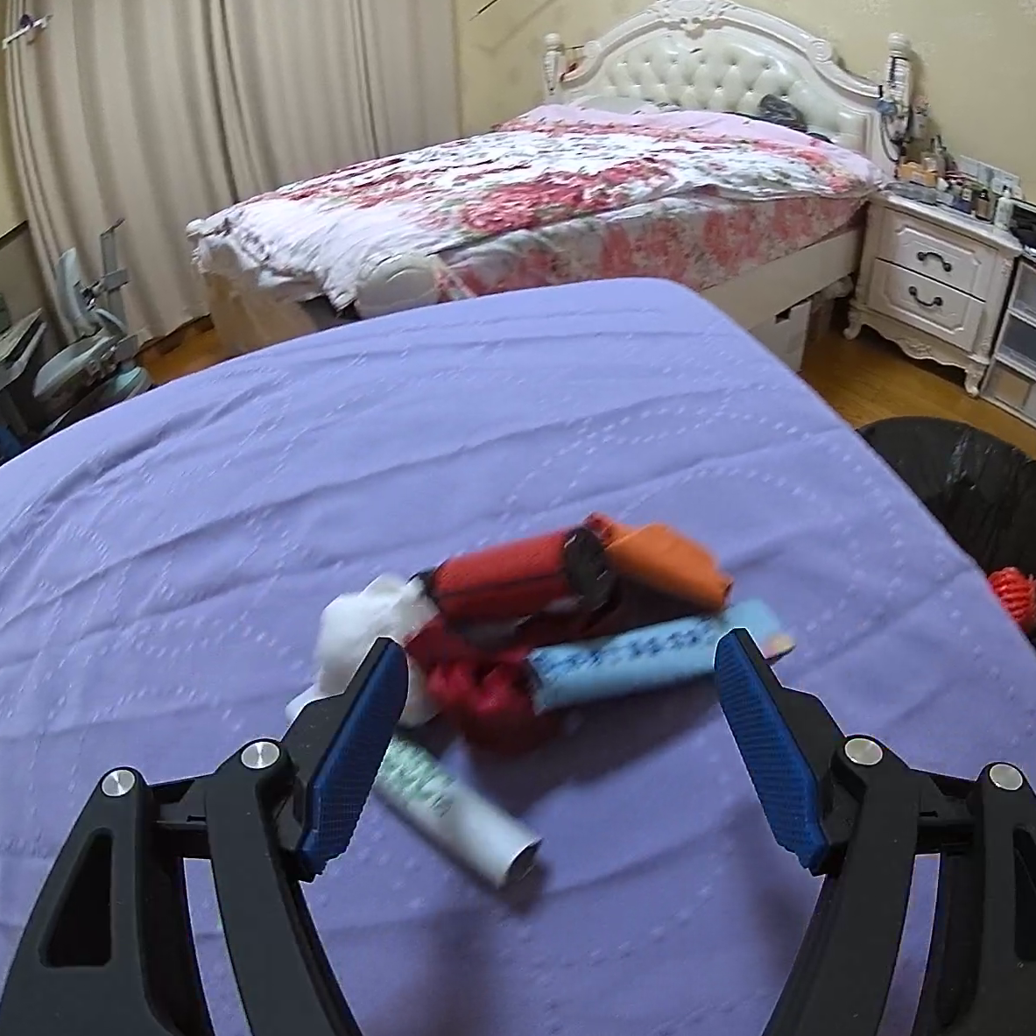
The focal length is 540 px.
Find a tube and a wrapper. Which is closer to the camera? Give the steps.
Tube: at (466, 815), depth ≈ 11.8 cm
Wrapper: at (641, 661), depth ≈ 14.1 cm
Comparison: 11.8 < 14.1
Answer: tube
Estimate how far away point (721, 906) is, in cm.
10.7
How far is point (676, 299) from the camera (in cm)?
37.1
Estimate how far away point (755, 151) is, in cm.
115.6
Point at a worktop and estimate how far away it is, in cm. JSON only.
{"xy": [289, 489], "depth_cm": 23.9}
